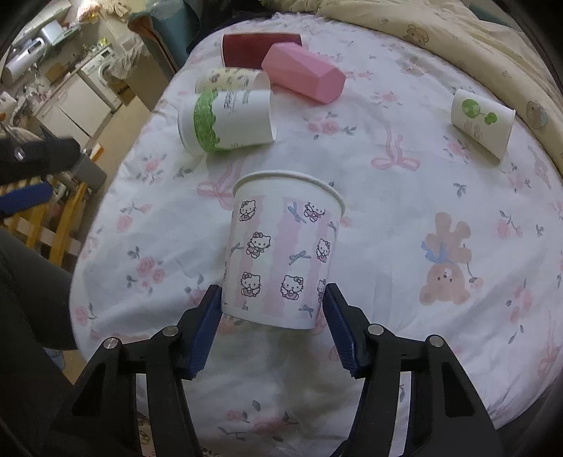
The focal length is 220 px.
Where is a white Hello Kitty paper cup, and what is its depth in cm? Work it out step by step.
Location: (286, 214)
Edge pixels: (267, 324), (293, 171)
Size in the image = √((293 − 267)² + (324 − 171)²) = 155 px
Real size ≈ 7.1 cm
Distance = focal length × real size / size in the image = 220 × 7.1 / 155 = 10.1 cm
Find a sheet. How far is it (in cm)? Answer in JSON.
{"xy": [432, 207], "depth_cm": 14.3}
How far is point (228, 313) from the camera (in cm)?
9.8
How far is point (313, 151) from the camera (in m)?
0.191
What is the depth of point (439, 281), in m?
0.118
